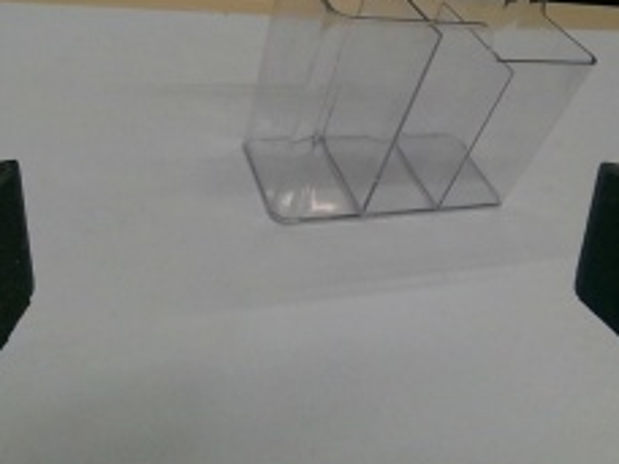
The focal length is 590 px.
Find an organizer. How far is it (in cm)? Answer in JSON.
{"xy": [424, 71], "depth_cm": 22.4}
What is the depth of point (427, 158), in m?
0.26
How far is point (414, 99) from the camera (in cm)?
23.3
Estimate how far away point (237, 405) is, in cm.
19.6
